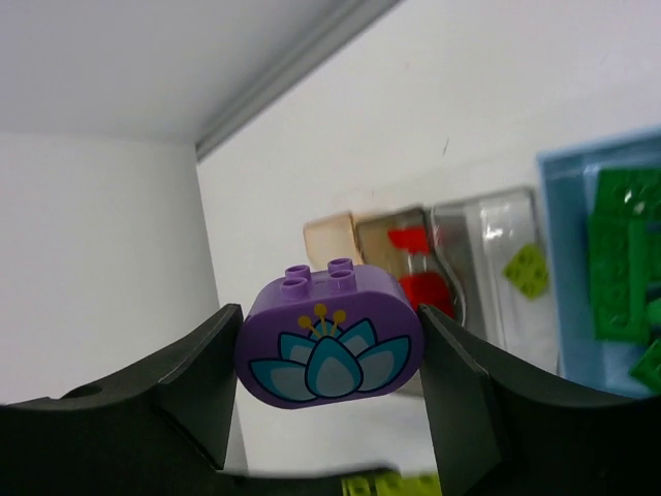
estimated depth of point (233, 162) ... 67.4 cm
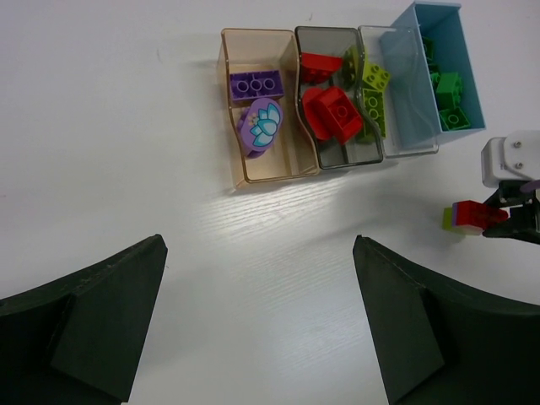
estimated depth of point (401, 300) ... 9.7 cm
